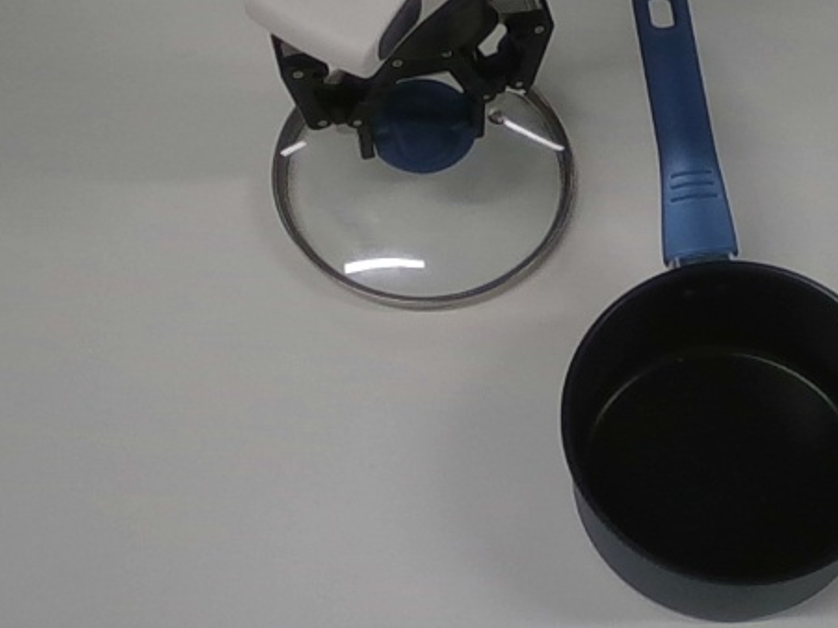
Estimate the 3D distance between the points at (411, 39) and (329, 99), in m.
0.102
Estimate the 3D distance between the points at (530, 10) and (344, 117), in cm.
11.5
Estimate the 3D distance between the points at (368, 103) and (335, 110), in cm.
2.4
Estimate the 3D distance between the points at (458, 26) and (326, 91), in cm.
11.6
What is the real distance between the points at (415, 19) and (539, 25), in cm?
12.4
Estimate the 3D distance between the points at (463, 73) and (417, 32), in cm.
7.9
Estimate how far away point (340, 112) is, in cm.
87.3
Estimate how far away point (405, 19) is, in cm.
72.3
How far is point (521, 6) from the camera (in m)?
0.843
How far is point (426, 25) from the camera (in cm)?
77.2
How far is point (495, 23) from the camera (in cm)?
83.4
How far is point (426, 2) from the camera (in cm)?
72.7
